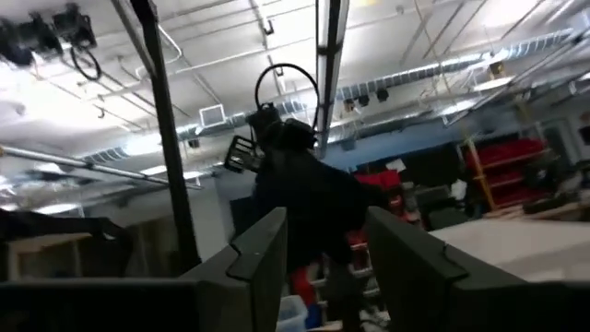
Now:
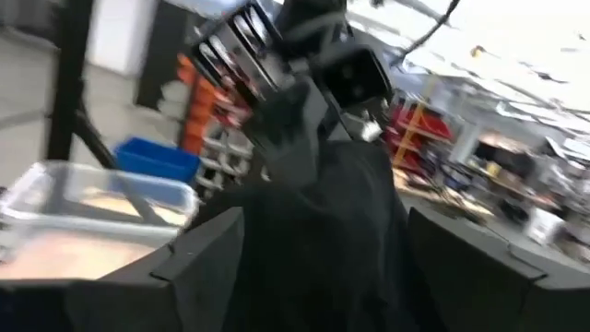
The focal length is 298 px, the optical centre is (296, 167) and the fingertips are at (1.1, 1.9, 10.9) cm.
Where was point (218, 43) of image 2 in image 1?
[234, 158]
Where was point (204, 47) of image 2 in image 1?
[230, 161]
